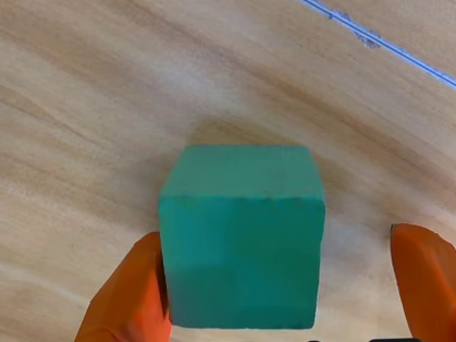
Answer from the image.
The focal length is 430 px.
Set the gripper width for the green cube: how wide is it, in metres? 0.040 meters
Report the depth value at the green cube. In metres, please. 0.106 meters
